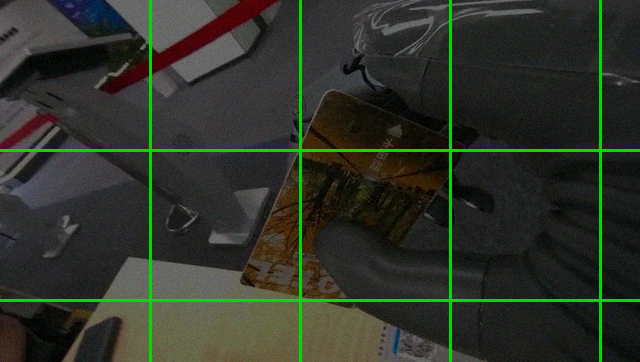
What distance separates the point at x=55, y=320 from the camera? Estimated at 2.03 m.
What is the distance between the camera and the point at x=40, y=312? Roughly 2.13 m.
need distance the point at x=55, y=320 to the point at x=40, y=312 Just about 0.20 m.
